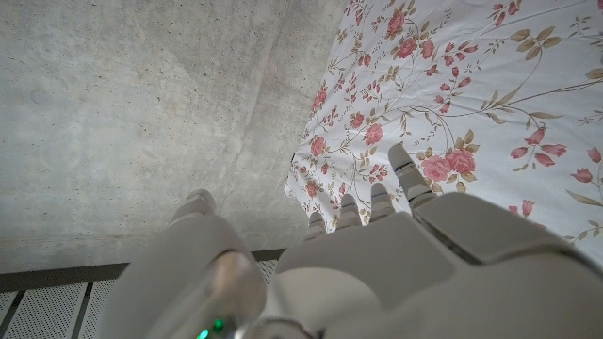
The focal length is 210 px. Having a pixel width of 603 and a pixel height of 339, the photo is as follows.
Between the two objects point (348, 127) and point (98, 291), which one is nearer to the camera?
point (348, 127)

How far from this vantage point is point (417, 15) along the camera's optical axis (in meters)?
0.557

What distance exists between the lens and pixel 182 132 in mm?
846

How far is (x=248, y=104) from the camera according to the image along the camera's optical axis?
0.907 m

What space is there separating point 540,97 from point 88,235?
57.19 inches

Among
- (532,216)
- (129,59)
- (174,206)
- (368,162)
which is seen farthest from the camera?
(174,206)

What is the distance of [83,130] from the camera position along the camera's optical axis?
70.9 centimetres

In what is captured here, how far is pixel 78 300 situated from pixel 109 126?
2.246ft

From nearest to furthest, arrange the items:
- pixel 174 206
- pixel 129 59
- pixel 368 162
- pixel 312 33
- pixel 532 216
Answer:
pixel 532 216 → pixel 368 162 → pixel 129 59 → pixel 312 33 → pixel 174 206

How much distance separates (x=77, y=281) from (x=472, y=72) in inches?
60.19

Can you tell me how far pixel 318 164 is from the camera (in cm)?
80.4

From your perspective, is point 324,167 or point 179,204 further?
point 179,204

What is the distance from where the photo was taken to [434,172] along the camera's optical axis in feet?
1.497

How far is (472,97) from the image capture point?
1.393 feet

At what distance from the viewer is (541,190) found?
12.84 inches

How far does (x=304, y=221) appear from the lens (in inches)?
57.79

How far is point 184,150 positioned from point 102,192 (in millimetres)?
341

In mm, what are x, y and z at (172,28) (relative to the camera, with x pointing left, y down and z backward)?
(419, -451, -681)

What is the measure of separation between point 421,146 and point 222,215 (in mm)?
992

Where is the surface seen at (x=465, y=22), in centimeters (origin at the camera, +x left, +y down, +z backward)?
(-36.3, -31.7, -45.9)

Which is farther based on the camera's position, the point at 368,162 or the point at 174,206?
the point at 174,206

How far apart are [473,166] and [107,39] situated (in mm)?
1013

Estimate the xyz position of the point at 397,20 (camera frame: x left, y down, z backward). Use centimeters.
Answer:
(-28.0, -42.6, -60.8)
